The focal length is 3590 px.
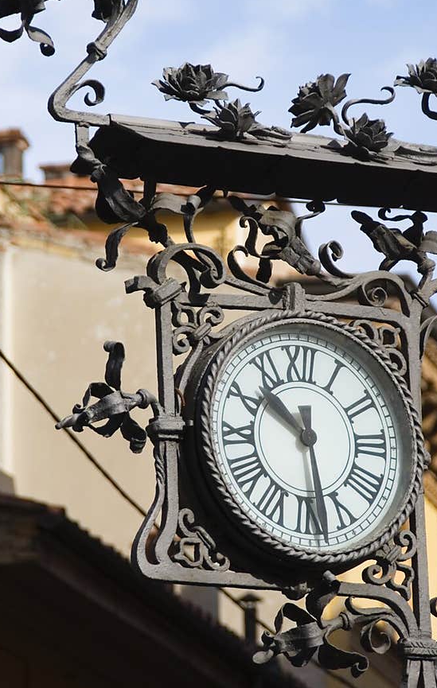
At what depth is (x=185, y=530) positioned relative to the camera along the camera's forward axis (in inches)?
394

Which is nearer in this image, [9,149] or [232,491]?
[232,491]

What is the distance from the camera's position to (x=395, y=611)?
10.3 meters

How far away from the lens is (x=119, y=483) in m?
37.5

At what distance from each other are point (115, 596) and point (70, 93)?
1879 cm

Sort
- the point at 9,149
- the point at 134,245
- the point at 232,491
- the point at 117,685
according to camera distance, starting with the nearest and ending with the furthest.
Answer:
the point at 232,491
the point at 117,685
the point at 134,245
the point at 9,149

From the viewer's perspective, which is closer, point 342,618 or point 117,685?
point 342,618

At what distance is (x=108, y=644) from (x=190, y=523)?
67.3 feet

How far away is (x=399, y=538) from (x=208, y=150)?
1304 mm

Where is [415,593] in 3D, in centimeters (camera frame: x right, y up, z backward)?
(57, -72, -1037)

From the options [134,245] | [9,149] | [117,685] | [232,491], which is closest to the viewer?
[232,491]

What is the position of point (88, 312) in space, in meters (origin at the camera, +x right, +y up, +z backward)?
(-1.39, 0.34, -38.29)

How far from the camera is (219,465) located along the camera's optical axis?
32.9 ft

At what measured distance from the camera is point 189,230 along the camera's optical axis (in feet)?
34.2

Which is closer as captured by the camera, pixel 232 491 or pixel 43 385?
pixel 232 491

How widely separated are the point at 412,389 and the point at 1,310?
27.8 metres

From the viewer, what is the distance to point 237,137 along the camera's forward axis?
10.7m

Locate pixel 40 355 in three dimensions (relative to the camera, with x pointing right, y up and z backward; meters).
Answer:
(-1.90, -0.12, -38.29)

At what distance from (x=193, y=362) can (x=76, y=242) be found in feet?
93.1

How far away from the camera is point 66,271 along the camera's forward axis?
127 feet

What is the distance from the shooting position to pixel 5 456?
37.9 meters

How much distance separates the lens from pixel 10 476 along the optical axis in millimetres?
36590

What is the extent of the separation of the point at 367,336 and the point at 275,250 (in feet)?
1.30
